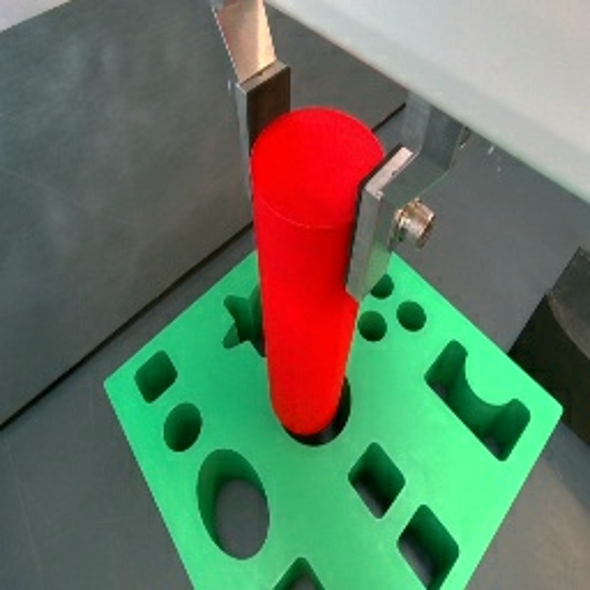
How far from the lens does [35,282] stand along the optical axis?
307mm

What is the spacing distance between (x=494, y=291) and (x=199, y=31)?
1.139 feet

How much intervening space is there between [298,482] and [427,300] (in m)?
0.145

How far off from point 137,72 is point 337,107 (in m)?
0.233

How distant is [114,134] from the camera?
32.9cm

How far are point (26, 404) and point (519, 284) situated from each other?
458mm

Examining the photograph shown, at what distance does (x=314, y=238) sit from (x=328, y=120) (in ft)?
0.136

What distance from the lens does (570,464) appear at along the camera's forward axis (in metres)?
0.268

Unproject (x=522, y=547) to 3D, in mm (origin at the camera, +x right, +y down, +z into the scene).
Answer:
(160, 128, 244)

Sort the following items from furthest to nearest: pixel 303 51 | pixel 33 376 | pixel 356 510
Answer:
pixel 303 51 > pixel 33 376 > pixel 356 510

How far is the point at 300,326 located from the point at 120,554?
0.206 metres

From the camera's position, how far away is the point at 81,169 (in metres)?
0.319

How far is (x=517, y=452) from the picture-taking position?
0.225 meters

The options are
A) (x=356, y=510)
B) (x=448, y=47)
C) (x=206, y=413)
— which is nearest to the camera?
(x=448, y=47)

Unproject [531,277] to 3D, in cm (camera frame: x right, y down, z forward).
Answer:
(23.6, -1.4, 34.7)

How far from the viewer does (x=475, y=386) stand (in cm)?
24.7

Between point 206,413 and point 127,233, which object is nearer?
point 206,413

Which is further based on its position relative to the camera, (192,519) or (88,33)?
(88,33)

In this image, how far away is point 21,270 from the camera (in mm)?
302

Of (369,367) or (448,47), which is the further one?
(369,367)

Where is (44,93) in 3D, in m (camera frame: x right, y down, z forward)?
(-0.208, -0.131, 0.305)

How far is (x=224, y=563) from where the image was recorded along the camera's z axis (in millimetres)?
206

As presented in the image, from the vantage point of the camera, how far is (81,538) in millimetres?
263
